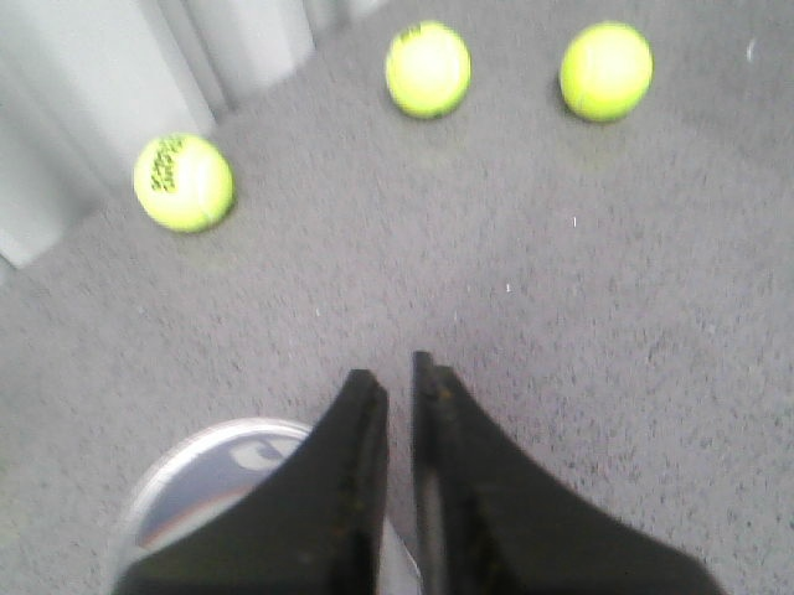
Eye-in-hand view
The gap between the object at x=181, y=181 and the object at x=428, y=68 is 0.14 metres.
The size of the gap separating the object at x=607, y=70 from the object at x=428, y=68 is 0.07 metres.
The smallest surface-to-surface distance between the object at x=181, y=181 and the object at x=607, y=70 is 0.26 metres.
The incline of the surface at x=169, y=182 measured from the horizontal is 24°.
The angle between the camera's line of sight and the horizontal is 61°.
